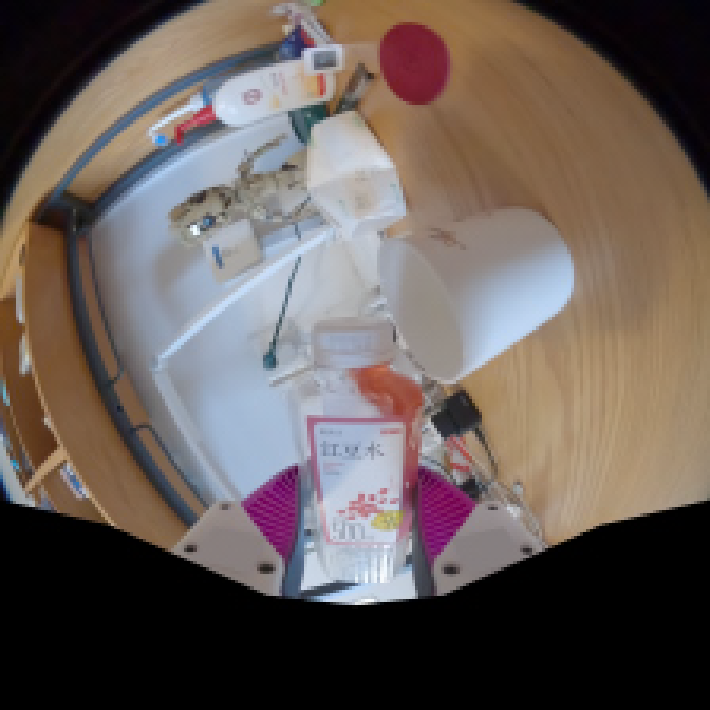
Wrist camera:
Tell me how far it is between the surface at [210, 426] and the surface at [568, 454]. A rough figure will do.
roughly 0.54 m
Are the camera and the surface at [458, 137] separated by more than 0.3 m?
no
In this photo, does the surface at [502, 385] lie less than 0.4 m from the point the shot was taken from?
yes
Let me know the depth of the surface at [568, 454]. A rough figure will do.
roughly 0.16 m
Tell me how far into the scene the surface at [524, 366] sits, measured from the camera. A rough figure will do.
roughly 0.19 m
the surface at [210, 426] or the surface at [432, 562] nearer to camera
the surface at [432, 562]
